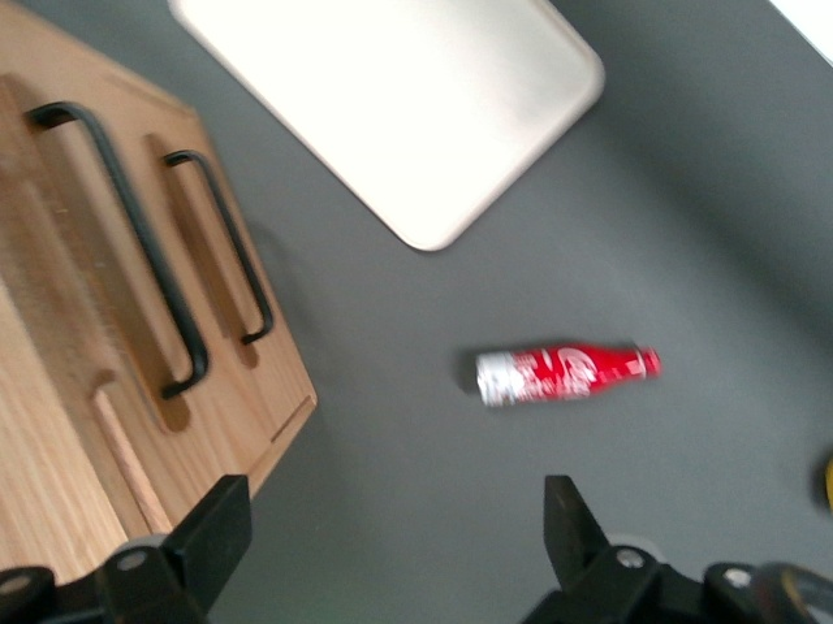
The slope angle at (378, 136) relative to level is 1 degree.
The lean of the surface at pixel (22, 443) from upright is 87 degrees.
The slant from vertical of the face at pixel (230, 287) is 0 degrees.
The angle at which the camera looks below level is 81 degrees.
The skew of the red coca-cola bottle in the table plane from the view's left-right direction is 7 degrees.
